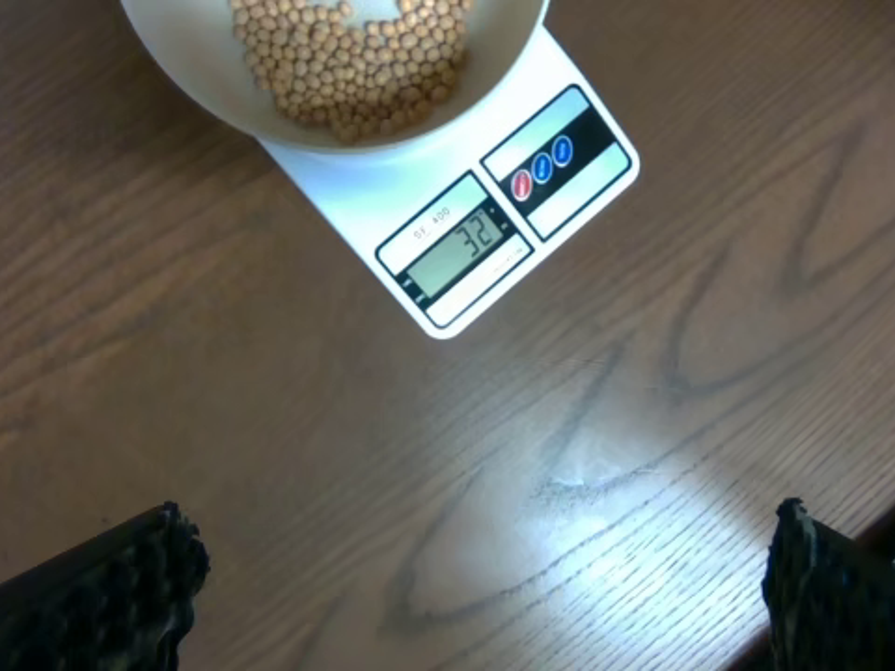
jaw tip to the small white rectangular scale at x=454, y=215 distance ... 24.3 centimeters
